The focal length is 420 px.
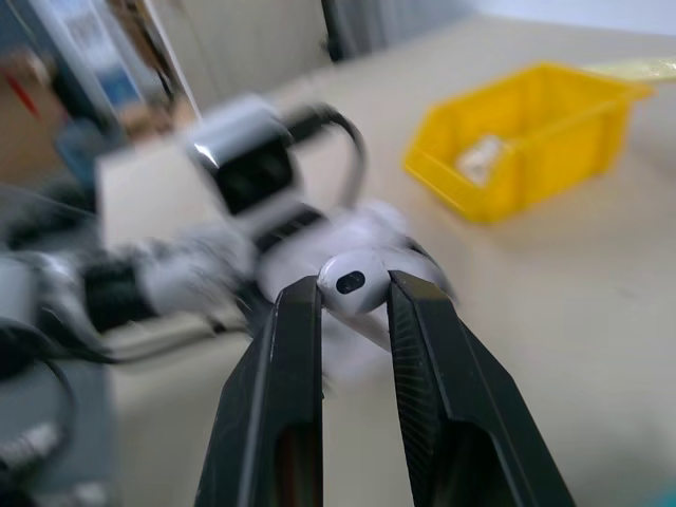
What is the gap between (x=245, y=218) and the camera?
0.699 ft

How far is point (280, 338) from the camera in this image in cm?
6.9

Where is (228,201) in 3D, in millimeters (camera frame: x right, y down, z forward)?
(-49, -25, 201)

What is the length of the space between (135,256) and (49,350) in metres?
0.08

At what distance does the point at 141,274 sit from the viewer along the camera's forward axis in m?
0.27

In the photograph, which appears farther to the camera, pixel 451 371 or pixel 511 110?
pixel 511 110

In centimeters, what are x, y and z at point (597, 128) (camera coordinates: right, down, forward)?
(22.2, -10.4, 34.3)

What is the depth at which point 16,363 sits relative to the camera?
0.26 meters

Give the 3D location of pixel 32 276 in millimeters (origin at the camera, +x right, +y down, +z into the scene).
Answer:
(-194, 15, 268)

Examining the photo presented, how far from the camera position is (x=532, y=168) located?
335 millimetres

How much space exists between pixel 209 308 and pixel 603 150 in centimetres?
35.8

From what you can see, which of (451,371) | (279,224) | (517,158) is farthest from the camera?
(517,158)

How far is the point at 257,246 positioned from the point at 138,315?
116 millimetres

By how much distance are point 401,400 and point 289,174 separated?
0.506 feet

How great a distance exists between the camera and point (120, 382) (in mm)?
344

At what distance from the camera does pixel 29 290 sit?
26.2 cm

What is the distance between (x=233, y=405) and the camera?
0.06 metres

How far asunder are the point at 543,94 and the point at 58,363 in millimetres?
508

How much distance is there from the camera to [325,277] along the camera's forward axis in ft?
0.32

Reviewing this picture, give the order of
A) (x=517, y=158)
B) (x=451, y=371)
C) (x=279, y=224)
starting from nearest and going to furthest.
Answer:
(x=451, y=371), (x=279, y=224), (x=517, y=158)

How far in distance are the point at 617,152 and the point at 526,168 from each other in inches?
4.48

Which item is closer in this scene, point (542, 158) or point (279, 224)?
point (279, 224)
